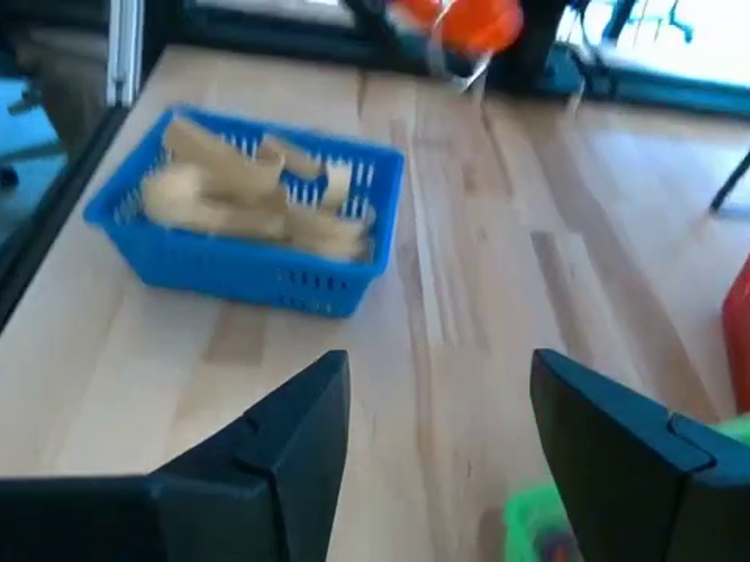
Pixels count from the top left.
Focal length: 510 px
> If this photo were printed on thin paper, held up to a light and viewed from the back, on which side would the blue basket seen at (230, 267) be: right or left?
right
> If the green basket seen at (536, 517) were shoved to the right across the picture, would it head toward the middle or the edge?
the edge
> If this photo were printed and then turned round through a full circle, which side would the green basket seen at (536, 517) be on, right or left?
right
